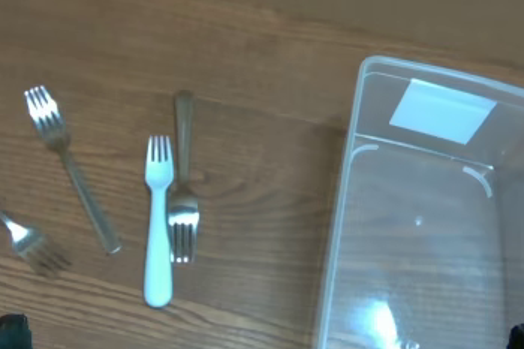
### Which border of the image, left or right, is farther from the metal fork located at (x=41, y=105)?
right

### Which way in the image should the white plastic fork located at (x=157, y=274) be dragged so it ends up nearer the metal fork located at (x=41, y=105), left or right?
left

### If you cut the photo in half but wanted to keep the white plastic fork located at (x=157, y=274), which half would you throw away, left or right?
right

